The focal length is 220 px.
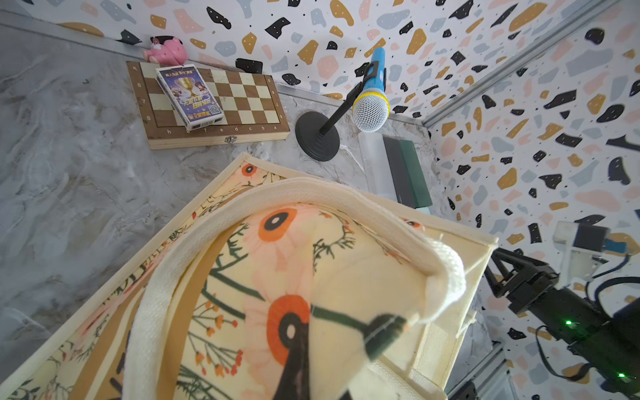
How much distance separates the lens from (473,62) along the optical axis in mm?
613

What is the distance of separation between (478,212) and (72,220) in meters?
0.961

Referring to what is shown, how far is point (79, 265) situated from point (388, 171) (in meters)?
0.605

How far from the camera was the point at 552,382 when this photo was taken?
627 millimetres

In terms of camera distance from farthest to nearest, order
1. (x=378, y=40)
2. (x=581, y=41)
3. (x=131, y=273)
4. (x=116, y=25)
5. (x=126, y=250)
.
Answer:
1. (x=581, y=41)
2. (x=378, y=40)
3. (x=116, y=25)
4. (x=126, y=250)
5. (x=131, y=273)

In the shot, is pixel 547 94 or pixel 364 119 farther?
pixel 547 94

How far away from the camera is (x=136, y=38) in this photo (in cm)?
37.5

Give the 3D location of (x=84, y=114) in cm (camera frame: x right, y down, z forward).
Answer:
(-32.2, -12.3, 31.1)

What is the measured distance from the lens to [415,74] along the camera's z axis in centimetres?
60.7

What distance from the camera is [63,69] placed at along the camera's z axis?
12.29 inches

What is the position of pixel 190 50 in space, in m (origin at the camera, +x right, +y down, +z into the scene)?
(-0.232, -0.275, 0.415)

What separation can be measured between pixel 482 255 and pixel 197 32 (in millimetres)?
511

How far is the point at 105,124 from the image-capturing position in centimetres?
32.1

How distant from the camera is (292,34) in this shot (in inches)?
17.09

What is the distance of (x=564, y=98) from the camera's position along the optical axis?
0.575 meters

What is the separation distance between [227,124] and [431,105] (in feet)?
2.274

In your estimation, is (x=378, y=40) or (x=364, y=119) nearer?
(x=364, y=119)

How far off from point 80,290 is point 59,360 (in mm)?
79

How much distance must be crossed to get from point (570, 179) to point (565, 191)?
30mm

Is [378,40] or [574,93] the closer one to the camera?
[378,40]

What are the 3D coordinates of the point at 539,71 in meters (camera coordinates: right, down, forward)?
(0.602, -0.347, 0.604)

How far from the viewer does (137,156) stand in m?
0.331

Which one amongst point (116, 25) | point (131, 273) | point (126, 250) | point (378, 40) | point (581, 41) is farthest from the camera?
point (581, 41)
